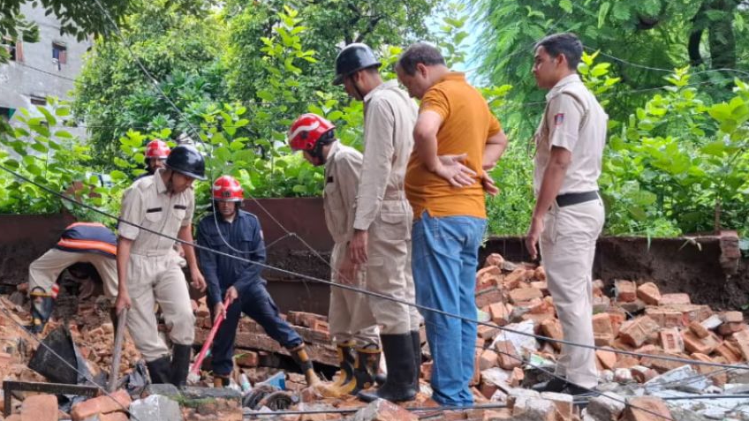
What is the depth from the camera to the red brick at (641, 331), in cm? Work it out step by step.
Edge pixels: (620, 340), (658, 323)
Physical size across the line of sight ≈ 28.8 cm
Size in the image = √((658 - 620)² + (340 - 323)²) = 42 px
Focal length ≈ 940 px
Depth = focal length · physical size / size in the image = 940 · 28.8 / 42 = 644.6 cm
